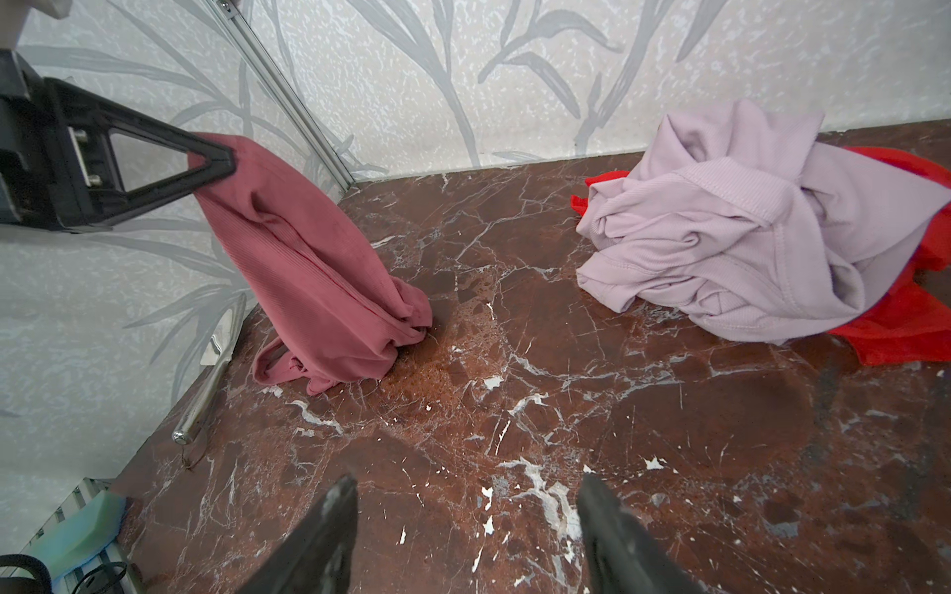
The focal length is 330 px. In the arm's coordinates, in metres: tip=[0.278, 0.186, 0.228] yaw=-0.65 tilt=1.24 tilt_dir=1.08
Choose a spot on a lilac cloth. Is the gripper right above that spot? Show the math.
Lilac cloth: at (754, 227)
Going straight down, the gripper lands at: (580, 572)
Offset right in the image ≈ 0.172 m
Offset up in the image ≈ 0.161 m
Image right, in the arm's axes = (cos(yaw), sin(yaw)) = (cos(-0.65), sin(-0.65)) = (0.796, -0.605)
Image up, in the arm's axes = (-sin(yaw), cos(yaw)) = (0.605, 0.796)
Move = offset right · image right + offset up · image up = 0.172 · (0.796, -0.605) + 0.161 · (0.605, 0.796) = (0.234, 0.024) m
Target = tip + move = (0.278, 0.186) + (0.234, 0.024) = (0.512, 0.210) m
Length of the move = √(0.234² + 0.024²) = 0.235 m
Lined up (within 0.02 m)? 0.235 ≥ 0.02, so no
